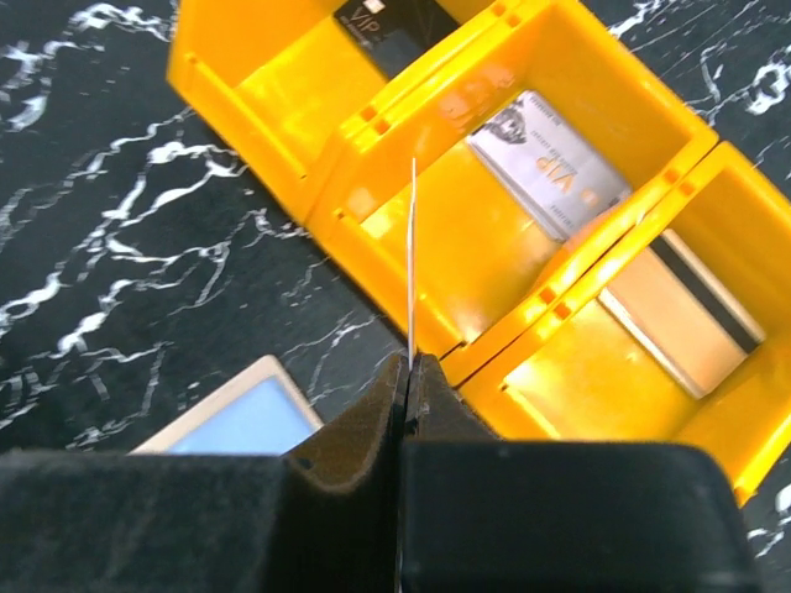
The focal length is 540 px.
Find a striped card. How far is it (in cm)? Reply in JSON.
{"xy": [672, 310], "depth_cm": 31.8}
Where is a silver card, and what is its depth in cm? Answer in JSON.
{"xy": [549, 162], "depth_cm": 33.1}
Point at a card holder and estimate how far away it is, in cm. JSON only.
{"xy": [241, 421], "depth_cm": 29.9}
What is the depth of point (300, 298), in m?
0.317
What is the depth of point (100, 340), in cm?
30.6
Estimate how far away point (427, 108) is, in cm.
26.1
